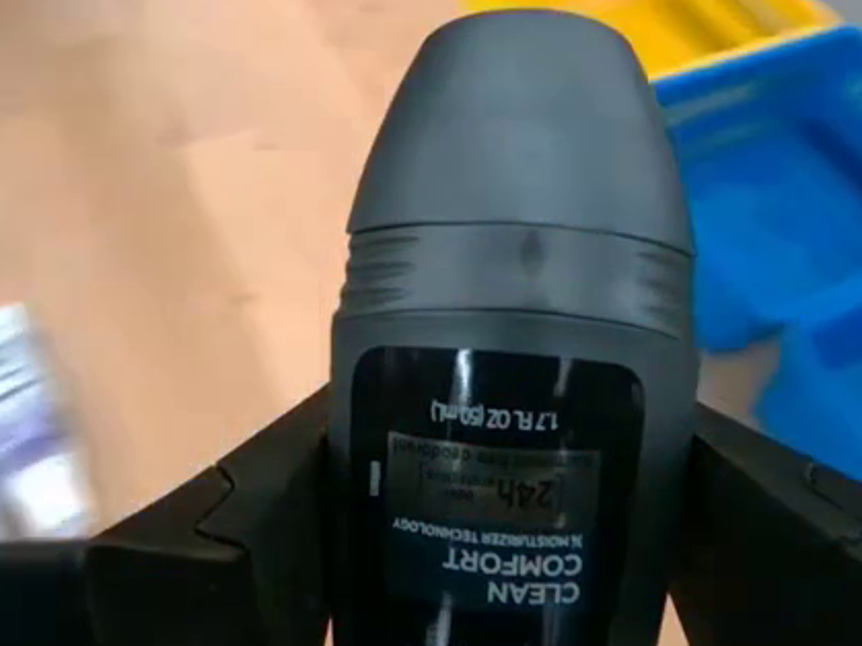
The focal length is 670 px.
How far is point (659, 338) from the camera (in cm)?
7.8
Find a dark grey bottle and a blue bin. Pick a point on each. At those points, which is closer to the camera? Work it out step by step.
Dark grey bottle: pixel (515, 354), depth ≈ 7.3 cm
Blue bin: pixel (840, 165), depth ≈ 32.8 cm
Depths: 7.3 < 32.8
Closer: dark grey bottle
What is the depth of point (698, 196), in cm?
31.7
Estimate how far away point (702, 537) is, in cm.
8.0
